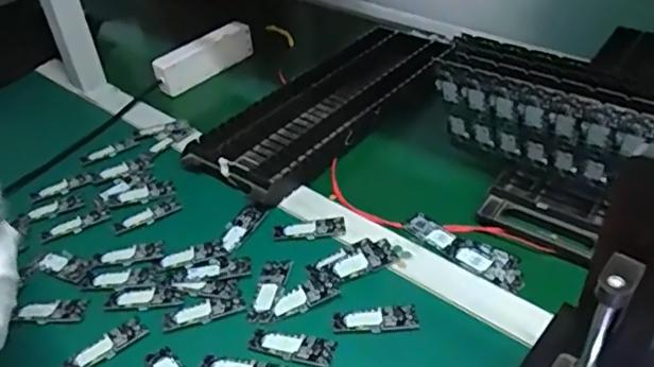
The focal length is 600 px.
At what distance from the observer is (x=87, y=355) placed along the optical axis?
52.2 cm

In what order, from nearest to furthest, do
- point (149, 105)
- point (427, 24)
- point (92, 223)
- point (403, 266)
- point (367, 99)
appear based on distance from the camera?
point (403, 266)
point (92, 223)
point (367, 99)
point (149, 105)
point (427, 24)

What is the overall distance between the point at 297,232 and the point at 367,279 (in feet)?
0.325

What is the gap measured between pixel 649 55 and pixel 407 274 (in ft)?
1.659

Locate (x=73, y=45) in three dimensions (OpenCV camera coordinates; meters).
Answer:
(-0.379, -0.207, 0.899)

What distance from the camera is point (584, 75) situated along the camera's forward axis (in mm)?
544

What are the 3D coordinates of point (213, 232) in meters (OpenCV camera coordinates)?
(-0.119, 0.052, 0.631)

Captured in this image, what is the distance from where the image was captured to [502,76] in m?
0.550

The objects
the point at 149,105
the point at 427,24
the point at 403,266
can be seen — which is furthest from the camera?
the point at 427,24

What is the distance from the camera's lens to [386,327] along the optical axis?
20.49 inches

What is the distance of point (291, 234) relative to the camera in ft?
2.044

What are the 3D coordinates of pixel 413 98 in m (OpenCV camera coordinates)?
(0.116, -0.115, 0.806)

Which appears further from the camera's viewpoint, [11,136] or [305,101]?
[11,136]

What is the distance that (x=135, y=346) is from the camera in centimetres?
52.5

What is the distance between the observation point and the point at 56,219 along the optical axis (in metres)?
0.675

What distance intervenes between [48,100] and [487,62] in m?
0.805

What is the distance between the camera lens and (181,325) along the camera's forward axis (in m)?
0.542

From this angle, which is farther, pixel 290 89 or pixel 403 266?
pixel 290 89

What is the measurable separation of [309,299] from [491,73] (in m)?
0.267

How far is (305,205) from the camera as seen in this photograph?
2.180 ft

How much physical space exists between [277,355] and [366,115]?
14.30 inches

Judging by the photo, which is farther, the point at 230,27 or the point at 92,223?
the point at 230,27

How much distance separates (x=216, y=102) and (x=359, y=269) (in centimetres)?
48.7
